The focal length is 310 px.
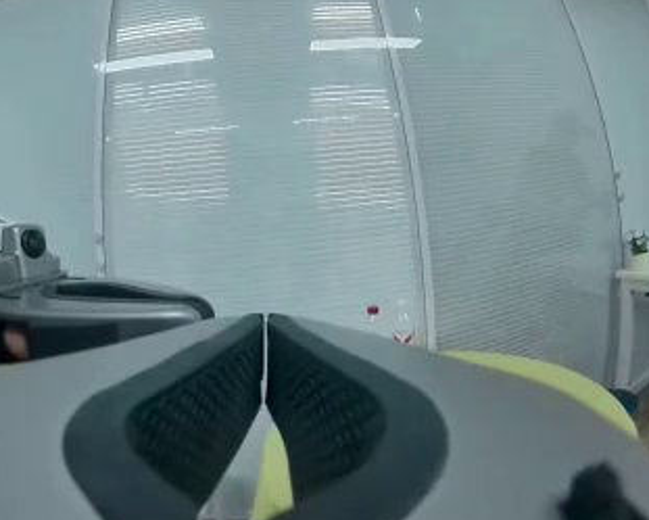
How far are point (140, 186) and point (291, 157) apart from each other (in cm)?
53.7

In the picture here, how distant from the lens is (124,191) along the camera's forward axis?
93.3 cm

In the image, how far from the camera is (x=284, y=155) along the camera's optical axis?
1.02 meters

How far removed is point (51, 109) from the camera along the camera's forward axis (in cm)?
82.1

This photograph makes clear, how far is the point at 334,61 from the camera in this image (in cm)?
100.0

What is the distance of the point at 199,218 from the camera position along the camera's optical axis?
1.00 m

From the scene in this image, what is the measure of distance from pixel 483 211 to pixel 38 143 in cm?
172.5

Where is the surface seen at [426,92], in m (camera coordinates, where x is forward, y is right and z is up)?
(1.074, 0.410, 0.602)

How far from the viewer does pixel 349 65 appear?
3.316 feet

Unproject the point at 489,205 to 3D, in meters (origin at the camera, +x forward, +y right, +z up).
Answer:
(1.173, 0.636, 0.178)

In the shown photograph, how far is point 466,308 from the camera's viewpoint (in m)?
1.21

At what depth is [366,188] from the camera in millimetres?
1083

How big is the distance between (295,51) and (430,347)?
3.879ft

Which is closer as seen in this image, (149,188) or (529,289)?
(149,188)

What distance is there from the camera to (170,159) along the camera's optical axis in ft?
3.11

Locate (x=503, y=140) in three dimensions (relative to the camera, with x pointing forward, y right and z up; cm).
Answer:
(115.3, 73.6, 42.9)

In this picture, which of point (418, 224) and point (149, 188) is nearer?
point (149, 188)

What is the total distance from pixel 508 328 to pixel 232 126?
4.310 ft

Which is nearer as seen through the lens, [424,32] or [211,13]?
[211,13]

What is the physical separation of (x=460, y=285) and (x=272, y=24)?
1.20 metres

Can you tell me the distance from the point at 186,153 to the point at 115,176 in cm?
27.5
